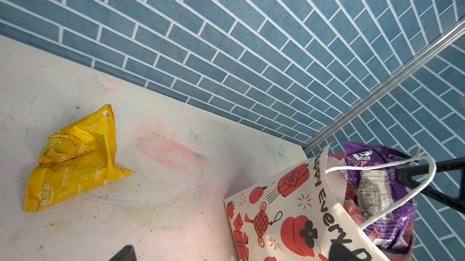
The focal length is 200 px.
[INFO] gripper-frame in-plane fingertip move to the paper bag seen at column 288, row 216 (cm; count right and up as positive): [8, -13]
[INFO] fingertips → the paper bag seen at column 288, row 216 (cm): 21
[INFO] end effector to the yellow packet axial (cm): 17
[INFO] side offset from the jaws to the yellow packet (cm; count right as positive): -21
